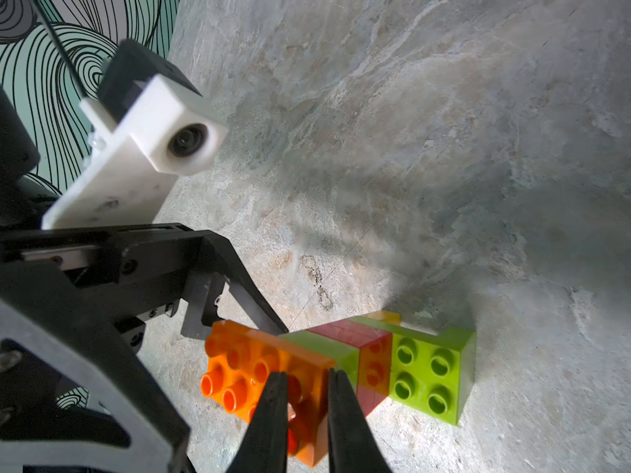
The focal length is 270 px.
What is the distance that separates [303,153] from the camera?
0.26 metres

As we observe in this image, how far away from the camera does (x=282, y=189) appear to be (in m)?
0.27

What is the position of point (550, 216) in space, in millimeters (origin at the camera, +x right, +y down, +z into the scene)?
(130, -10, 154)

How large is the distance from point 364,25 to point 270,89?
11.3 cm

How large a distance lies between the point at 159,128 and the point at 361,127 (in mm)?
170

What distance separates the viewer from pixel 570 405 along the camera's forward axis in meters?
0.14

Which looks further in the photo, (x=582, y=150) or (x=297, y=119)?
(x=297, y=119)

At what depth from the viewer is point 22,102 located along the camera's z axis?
41.9cm

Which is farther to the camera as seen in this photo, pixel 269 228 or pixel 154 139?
pixel 269 228

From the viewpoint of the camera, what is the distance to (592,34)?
0.493 ft

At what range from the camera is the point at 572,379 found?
0.14m

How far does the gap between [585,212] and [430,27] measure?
6.08 inches

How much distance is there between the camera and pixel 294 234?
0.26 metres

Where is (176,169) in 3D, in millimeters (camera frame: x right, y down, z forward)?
(-58, -26, 107)

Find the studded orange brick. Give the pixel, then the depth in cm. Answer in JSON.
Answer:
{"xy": [245, 369], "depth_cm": 10.8}

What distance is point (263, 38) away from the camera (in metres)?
0.31

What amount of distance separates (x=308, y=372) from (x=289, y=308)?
0.548 feet

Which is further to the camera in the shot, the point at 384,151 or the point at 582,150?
the point at 384,151
